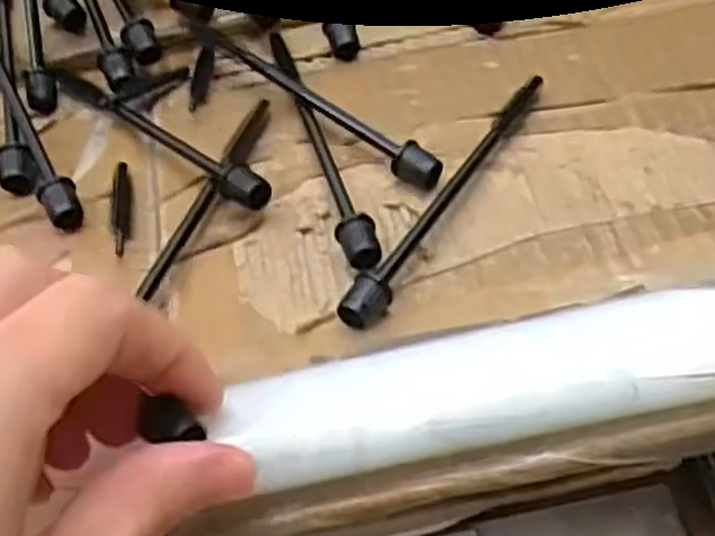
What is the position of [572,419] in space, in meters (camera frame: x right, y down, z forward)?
(0.046, 0.033, 0.189)

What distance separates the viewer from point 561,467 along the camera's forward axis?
7.63 inches

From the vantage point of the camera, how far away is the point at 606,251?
22.5 centimetres

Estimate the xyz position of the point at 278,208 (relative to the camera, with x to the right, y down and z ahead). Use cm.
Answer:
(-2.2, -1.7, 24.5)

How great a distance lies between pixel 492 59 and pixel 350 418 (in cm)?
13.6

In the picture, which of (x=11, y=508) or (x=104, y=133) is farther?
(x=104, y=133)

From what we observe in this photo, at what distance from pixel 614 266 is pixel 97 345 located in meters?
0.13

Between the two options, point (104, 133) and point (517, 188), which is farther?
point (104, 133)

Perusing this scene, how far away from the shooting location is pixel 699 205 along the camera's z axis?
0.23m

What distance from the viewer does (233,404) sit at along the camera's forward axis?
0.626 ft

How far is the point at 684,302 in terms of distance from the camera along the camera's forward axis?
0.657 ft

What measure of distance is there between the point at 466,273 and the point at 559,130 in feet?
0.19

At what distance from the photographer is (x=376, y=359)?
19.7 centimetres

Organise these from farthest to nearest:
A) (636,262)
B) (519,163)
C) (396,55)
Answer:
1. (396,55)
2. (519,163)
3. (636,262)

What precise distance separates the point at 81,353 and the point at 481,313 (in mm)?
105

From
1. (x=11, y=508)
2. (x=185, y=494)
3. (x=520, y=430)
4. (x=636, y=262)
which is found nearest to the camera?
(x=11, y=508)

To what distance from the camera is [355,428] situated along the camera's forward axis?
187 mm

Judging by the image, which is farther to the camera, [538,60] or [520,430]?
[538,60]

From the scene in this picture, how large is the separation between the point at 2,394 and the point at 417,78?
7.01 inches

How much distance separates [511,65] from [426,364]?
0.384 ft

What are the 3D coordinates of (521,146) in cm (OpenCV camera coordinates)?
(4.7, -3.5, 25.2)

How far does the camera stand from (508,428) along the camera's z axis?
0.19 m

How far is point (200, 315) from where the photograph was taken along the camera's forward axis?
0.23 metres
